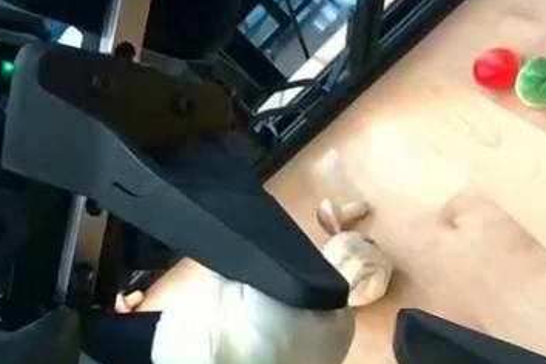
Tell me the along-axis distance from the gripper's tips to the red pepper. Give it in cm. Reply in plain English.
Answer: The remaining forward travel before the fingers are even with the red pepper is 25.5 centimetres.
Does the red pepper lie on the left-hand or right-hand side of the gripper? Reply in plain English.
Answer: To reach the red pepper, the hand has to go right.
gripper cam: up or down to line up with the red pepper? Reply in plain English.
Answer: For pointing at the red pepper, the required shift in the wrist image is up.
